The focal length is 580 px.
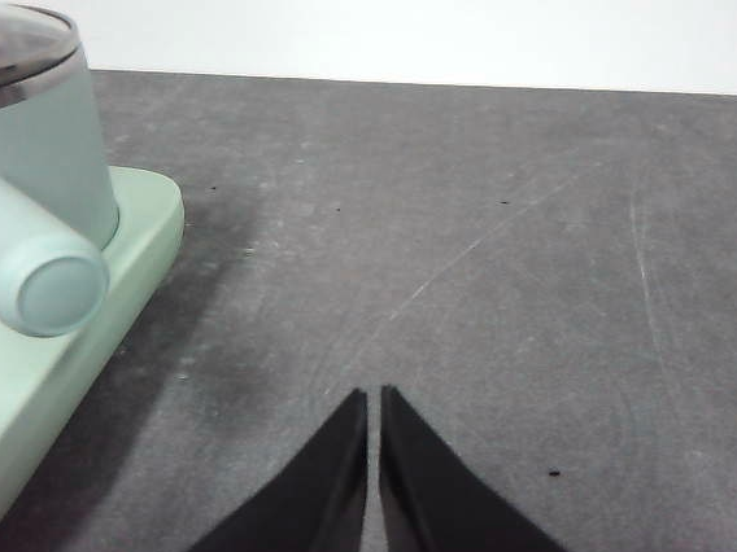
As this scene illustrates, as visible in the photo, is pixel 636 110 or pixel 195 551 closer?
pixel 195 551

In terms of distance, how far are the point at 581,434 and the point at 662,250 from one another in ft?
0.608

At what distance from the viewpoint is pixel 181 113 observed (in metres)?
0.581

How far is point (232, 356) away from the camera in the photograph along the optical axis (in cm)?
29.9

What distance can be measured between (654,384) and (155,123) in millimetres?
478

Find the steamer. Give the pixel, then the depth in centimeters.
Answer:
(18, 139), 21.8 centimeters

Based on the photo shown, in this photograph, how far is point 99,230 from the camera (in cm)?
27.3

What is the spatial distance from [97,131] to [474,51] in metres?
0.492

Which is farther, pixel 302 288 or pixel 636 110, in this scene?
pixel 636 110

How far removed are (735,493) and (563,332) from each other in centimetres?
10.8

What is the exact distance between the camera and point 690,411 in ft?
0.901

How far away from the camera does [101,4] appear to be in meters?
0.661

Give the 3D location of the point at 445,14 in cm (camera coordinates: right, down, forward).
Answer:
(8.4, -28.6, 63.7)

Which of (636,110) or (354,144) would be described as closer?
(354,144)

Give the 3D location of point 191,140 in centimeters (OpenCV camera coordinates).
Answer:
(-15.9, -12.2, 52.6)

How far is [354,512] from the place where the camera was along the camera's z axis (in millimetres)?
101

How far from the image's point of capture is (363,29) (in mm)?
651

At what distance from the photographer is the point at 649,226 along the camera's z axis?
1.367ft
